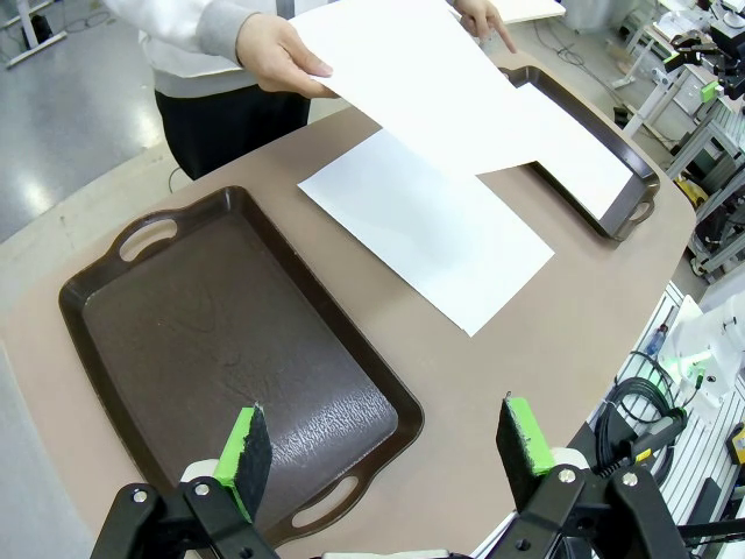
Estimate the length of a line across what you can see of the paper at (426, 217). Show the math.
True size ≈ 32.3 cm
Opposite edges: (350, 150), (515, 294)
Size in the image = √((515 - 350)² + (294 - 150)²) = 219 px
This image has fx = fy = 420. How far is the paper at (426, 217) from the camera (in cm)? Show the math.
Distance = focal length × true size / size in the image = 420 × 32.3 / 219 = 61.9 cm
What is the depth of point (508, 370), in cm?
50.9
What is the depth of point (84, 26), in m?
1.949
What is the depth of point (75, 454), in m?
0.366
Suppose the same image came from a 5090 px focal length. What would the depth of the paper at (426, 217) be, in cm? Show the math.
Distance = focal length × true size / size in the image = 5090 × 32.3 / 219 = 750.7 cm
